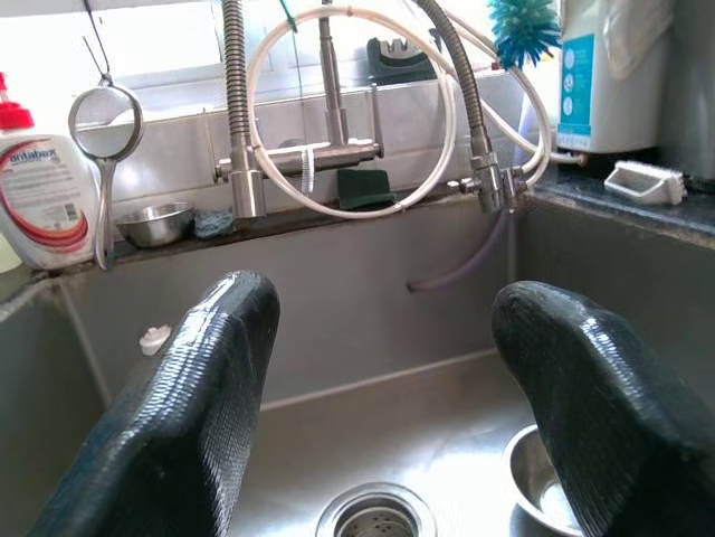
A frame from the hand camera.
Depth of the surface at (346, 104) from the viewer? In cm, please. I'd say 50.0 cm.
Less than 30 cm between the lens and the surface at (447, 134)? no
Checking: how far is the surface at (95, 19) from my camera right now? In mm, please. About 469 mm from the camera.
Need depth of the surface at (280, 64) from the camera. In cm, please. I'd estimate 50.7 cm.
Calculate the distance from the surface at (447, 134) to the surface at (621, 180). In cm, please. Close to 19.8 cm.
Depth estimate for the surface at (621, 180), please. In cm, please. 42.7 cm, roughly.
